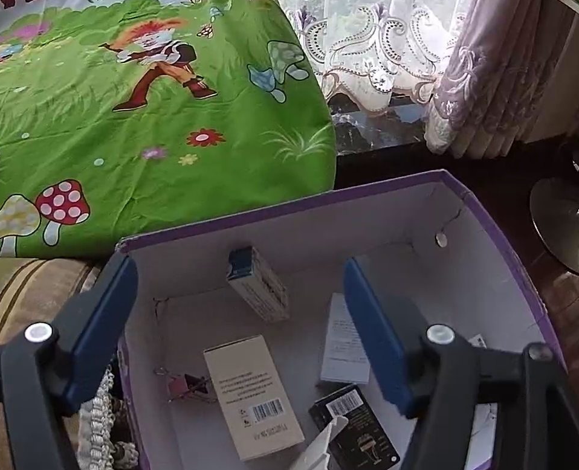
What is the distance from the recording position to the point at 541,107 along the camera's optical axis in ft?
3.380

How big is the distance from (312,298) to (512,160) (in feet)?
4.033

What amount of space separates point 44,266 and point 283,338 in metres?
0.214

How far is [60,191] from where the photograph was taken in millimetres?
296

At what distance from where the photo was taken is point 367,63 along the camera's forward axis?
973mm

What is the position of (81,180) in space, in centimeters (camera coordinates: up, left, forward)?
(4.5, 19.3, 30.6)

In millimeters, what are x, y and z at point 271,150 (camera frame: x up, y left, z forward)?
(78, 17, 335)

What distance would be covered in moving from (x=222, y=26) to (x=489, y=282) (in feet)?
1.491

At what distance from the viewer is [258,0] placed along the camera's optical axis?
1.267 feet

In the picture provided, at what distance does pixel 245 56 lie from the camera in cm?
40.3

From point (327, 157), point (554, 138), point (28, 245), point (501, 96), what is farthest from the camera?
point (554, 138)

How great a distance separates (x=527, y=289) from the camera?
263mm

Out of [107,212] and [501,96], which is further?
[501,96]

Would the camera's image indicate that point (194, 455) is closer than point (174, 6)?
Yes

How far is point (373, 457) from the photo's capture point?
0.256 m

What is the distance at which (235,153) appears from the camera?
335 mm

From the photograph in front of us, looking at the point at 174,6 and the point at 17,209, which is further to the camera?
the point at 174,6

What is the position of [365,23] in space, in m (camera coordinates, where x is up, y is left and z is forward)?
(0.558, -0.225, 0.878)

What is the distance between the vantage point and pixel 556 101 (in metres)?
1.035

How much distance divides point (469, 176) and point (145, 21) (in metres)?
1.097

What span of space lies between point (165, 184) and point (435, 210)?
10.37 inches

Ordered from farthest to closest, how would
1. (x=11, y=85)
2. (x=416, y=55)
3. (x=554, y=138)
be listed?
(x=554, y=138), (x=416, y=55), (x=11, y=85)

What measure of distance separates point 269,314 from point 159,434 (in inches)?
5.83
